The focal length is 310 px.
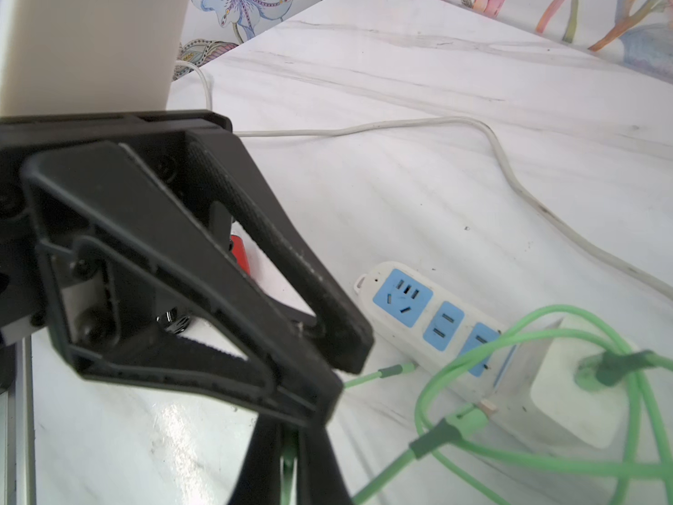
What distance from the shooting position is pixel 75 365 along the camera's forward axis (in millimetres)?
74

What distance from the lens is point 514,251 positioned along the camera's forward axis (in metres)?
0.291

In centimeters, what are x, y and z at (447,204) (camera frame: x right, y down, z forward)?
(10.5, -4.5, 31.9)

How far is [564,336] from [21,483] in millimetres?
398

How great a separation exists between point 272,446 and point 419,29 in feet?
1.804

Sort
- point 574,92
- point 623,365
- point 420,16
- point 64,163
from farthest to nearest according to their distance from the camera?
1. point 420,16
2. point 574,92
3. point 623,365
4. point 64,163

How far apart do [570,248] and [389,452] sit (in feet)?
0.704

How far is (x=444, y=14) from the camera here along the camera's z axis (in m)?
0.483

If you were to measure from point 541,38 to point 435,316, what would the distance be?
399 millimetres

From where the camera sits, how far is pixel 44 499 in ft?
0.699

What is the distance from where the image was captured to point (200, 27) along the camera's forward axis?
1.667 ft

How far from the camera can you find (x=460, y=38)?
0.446 metres

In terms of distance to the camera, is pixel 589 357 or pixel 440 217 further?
pixel 440 217

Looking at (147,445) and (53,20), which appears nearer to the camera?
(53,20)

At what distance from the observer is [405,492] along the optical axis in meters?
0.214

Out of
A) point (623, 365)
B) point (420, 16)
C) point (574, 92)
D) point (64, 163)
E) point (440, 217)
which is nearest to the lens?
point (64, 163)

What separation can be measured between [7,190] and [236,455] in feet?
0.753

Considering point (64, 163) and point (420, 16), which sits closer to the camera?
point (64, 163)

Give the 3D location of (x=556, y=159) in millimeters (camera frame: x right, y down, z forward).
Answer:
(209, -85, 333)

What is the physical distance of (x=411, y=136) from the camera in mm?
366

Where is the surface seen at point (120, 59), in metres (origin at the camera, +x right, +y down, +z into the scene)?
(-0.067, -0.056, 0.083)

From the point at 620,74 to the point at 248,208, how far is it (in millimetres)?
477

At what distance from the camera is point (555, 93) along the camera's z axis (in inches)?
14.84
